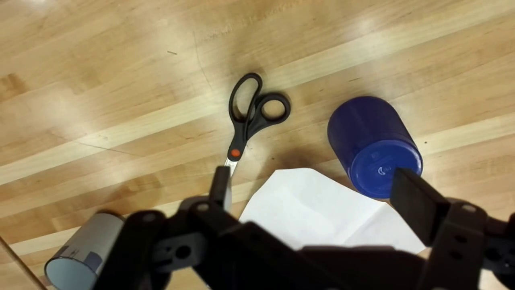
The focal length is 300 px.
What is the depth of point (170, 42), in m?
0.33
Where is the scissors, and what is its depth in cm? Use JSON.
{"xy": [249, 124], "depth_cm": 35.2}
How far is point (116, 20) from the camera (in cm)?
32.9
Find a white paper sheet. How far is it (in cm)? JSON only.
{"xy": [314, 212], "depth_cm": 38.8}
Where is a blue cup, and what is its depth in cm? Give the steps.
Pixel: (372, 144)
Endpoints: (341, 164), (405, 127)
Size in pixels = sqrt((405 - 341)**2 + (164 - 127)**2) = 74 px
Actual size ~ 6.9 cm
Depth = focal length * actual size / size in pixels = 300 * 6.9 / 74 = 28.0 cm
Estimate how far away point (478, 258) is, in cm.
8.2
